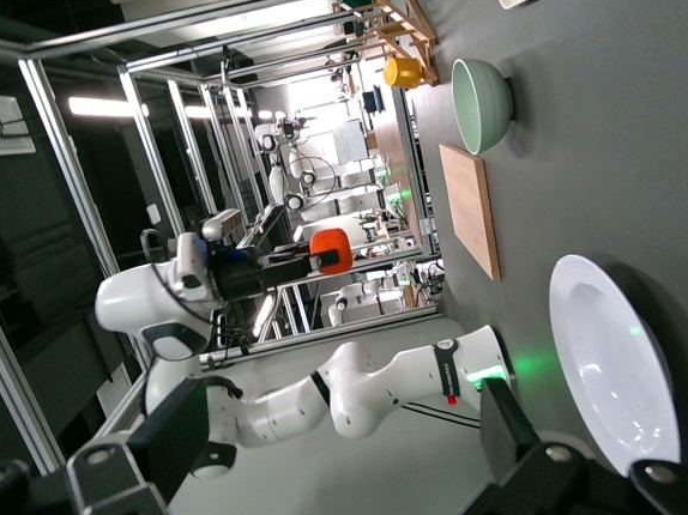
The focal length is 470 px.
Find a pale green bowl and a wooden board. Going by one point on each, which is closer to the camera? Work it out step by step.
Pale green bowl: pixel (482, 103), depth ≈ 58.5 cm
Wooden board: pixel (470, 226), depth ≈ 99.9 cm
Comparison: 58.5 < 99.9
Closer: pale green bowl
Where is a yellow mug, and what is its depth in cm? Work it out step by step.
Location: (400, 71)
Edges: (384, 72), (421, 72)
Apparent size = 421 - 384 = 37 px
True size ≈ 8.8 cm
Distance = focal length × true size / apparent size = 470 × 8.8 / 37 = 111.8 cm
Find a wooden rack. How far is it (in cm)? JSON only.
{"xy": [398, 14], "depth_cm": 106.8}
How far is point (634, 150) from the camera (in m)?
0.369
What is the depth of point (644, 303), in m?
0.407
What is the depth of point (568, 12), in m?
0.422
